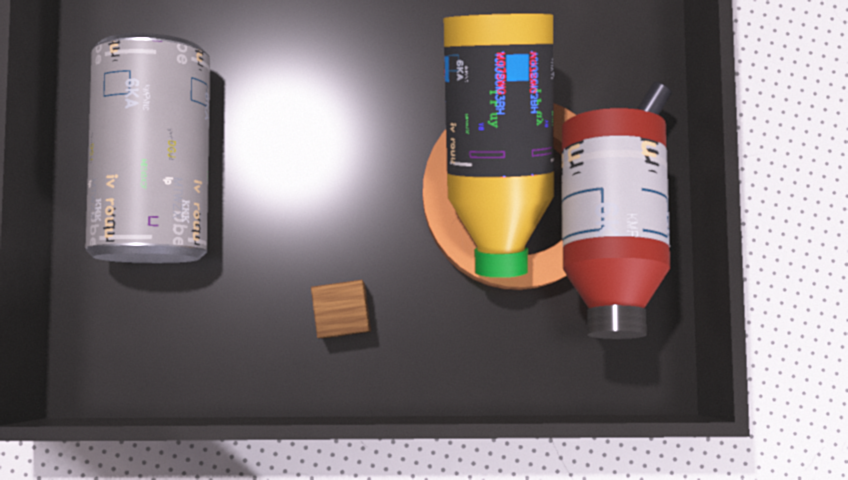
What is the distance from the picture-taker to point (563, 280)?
0.612 m

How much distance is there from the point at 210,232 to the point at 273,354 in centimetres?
8.3

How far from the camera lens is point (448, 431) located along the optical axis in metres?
0.531

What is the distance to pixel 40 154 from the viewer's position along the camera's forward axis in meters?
0.599

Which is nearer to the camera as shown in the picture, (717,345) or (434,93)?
(717,345)

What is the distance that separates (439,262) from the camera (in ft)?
2.012

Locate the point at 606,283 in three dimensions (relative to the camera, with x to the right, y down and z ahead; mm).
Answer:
(92, 22, 518)

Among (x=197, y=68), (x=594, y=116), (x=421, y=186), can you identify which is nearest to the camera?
(x=594, y=116)

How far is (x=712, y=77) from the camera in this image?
569 mm

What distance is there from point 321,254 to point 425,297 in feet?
0.221

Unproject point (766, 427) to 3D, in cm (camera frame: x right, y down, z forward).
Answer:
(20.3, 11.1, 60.6)

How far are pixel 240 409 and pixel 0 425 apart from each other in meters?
0.131

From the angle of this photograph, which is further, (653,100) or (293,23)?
(293,23)

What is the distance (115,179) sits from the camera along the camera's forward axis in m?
0.553

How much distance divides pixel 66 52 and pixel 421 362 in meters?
0.288

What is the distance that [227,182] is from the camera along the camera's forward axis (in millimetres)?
618

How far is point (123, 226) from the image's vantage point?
1.801ft
